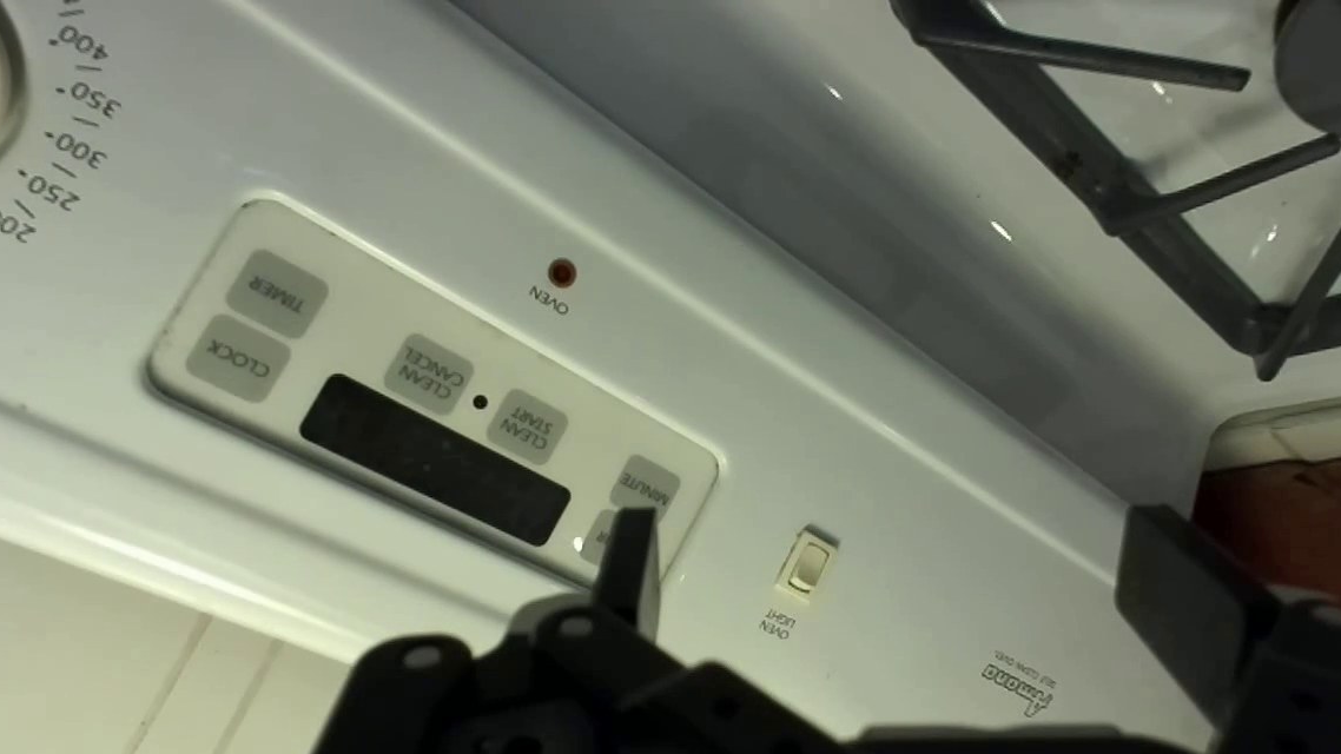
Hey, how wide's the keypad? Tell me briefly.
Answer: Best guess: 5.1 cm.
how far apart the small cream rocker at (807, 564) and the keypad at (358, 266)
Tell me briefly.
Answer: Around 16.0 cm, point to point.
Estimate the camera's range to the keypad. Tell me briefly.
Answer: 21.5 cm or so.
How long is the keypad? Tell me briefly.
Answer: I'd put the keypad at 14.4 cm.
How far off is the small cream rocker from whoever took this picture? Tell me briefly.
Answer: 28.2 cm or so.
